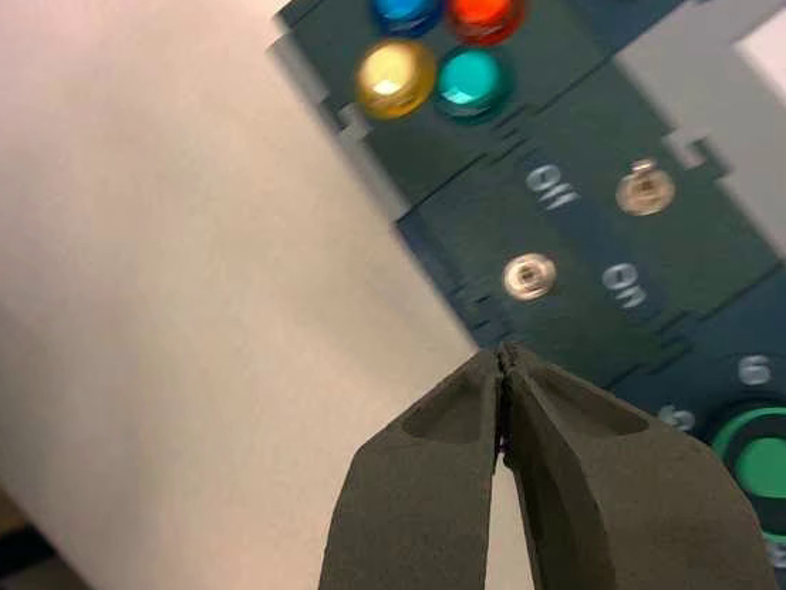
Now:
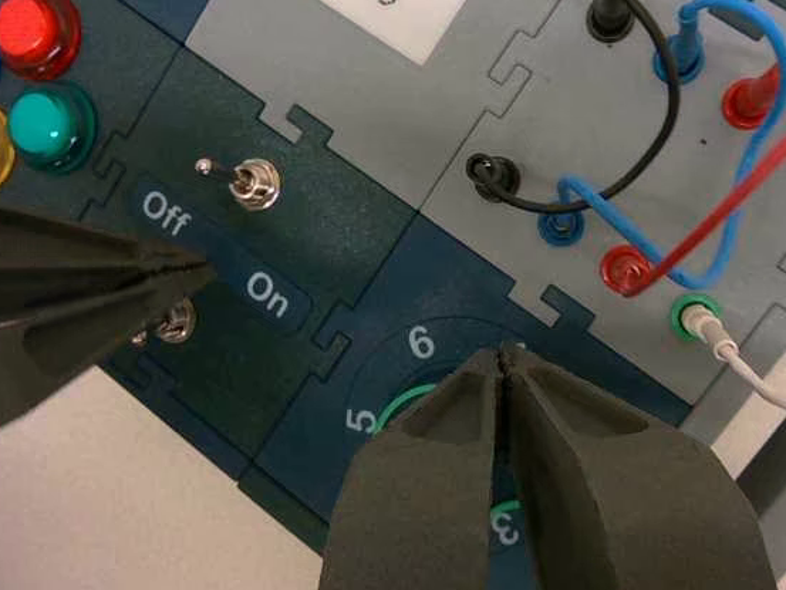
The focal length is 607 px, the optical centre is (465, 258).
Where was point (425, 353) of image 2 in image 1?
[755, 380]
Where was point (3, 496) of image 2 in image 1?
[213, 372]
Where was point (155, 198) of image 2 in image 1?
[546, 171]
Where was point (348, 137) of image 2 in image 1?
[744, 180]
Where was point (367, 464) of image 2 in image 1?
on the gripper
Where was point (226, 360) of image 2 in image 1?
[565, 328]
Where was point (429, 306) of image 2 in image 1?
[772, 342]
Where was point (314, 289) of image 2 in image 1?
[670, 295]
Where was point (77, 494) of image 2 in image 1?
[284, 393]
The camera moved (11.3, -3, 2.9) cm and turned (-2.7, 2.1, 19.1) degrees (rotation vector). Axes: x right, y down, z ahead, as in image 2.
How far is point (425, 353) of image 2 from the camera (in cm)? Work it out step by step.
Same point in image 1: (755, 380)
Lens distortion: small
Without the rotation = (755, 380) rotated by (2.7, -2.1, -19.1) degrees = (746, 254)
Shift in x = 746 - 425 = 321 px
Pixels from centre = 746 - 465 = 281 px
Depth = (focal length · move right - pixels from centre · move ahead) / shift = (607 · 11.3 - 281 · 2.9) / 321 = (6859.1 - 814.9) / 321 = 6044.2 / 321 = 18.8 cm
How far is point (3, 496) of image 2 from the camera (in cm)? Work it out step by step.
Same point in image 1: (213, 372)
Lens distortion: small
Without the rotation = (213, 372) rotated by (2.7, -2.1, -19.1) degrees = (237, 424)
Shift in x = 237 - 3 = 234 px
Pixels from centre = 237 - 465 = -228 px
Depth = (focal length · move right - pixels from centre · move ahead) / shift = (607 · 11.3 - (-228) · 2.9) / 234 = (6859.1 - (-661.2)) / 234 = 7520.3 / 234 = 32.1 cm
